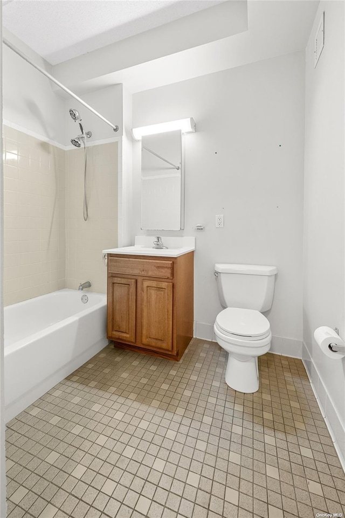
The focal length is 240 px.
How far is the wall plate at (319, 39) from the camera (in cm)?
145.3
